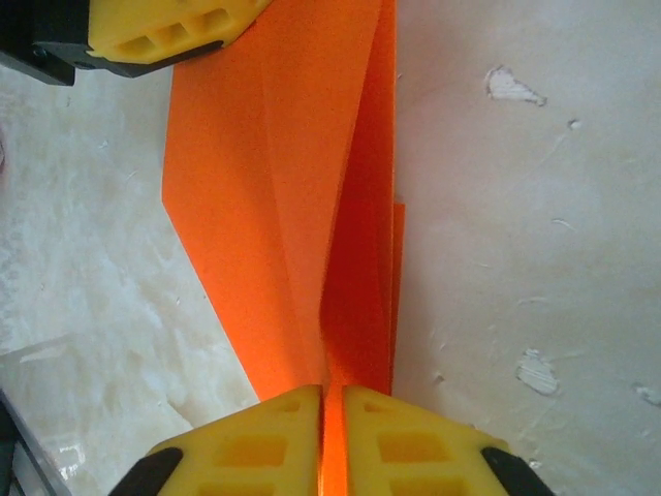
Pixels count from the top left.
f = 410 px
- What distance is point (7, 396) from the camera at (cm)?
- 27.6cm
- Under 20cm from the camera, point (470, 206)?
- yes
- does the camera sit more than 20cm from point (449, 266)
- no
